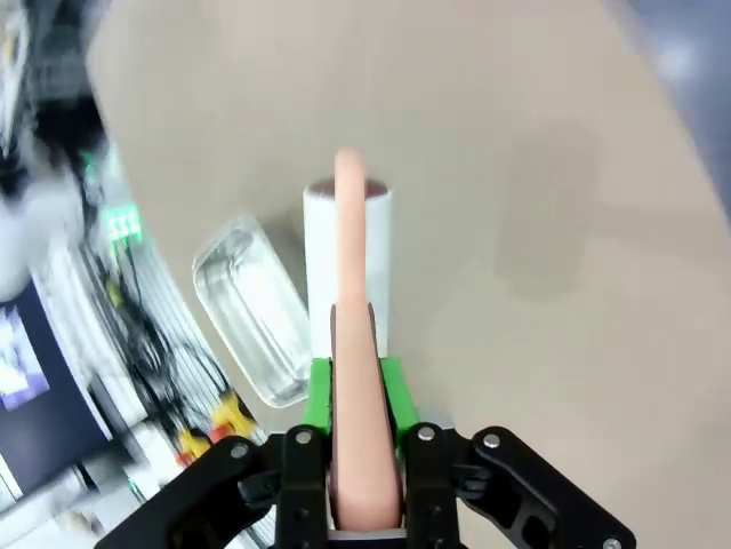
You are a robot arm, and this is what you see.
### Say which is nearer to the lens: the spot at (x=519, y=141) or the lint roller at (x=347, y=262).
lint roller at (x=347, y=262)

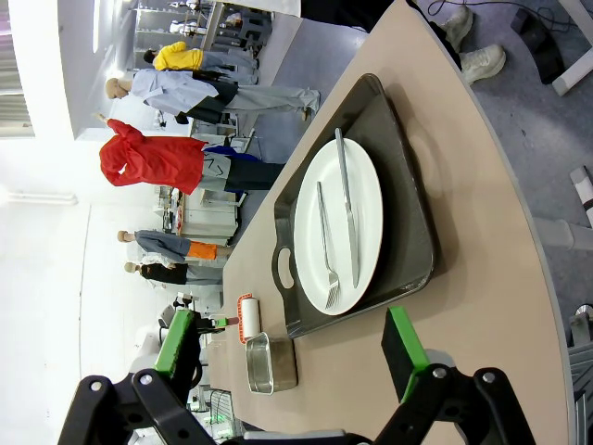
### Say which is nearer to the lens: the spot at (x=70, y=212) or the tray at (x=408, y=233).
tray at (x=408, y=233)

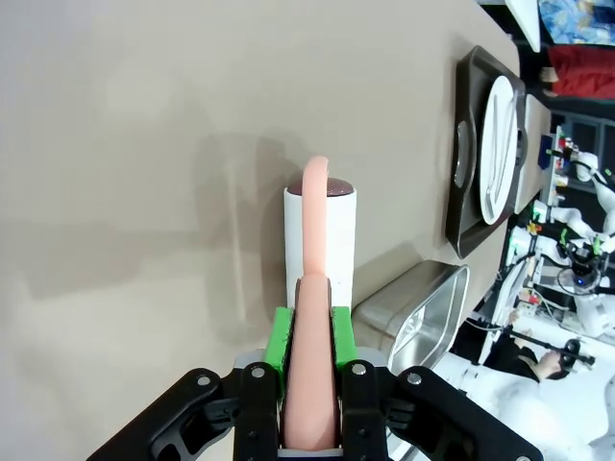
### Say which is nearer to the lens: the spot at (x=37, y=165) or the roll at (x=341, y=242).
spot at (x=37, y=165)

